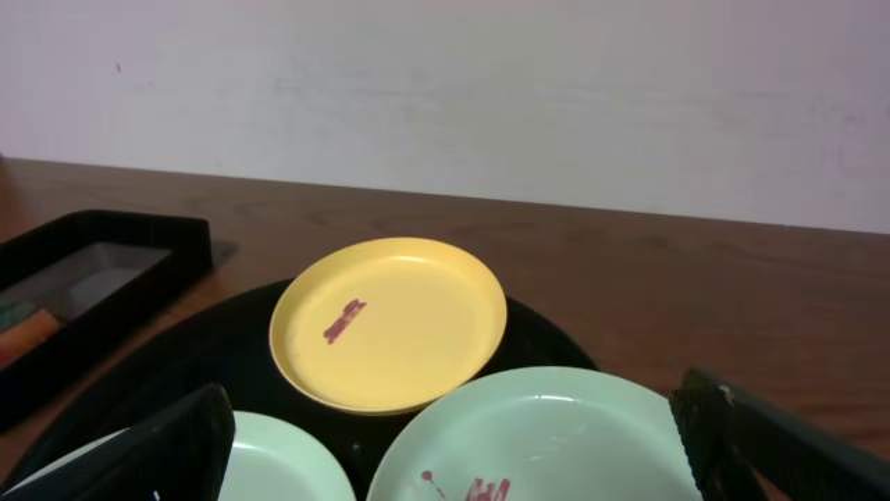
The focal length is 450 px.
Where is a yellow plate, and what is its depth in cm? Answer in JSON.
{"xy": [391, 313], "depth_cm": 37.5}
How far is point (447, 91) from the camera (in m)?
0.57
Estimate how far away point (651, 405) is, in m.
0.27
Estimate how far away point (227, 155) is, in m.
0.71
